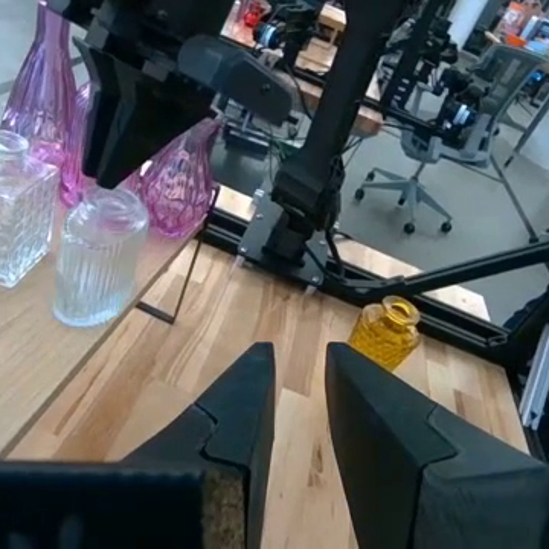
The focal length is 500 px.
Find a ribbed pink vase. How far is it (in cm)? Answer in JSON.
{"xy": [177, 185], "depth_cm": 40.0}
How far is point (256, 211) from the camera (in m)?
0.77
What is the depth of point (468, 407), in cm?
62.0
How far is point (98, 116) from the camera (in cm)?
29.3
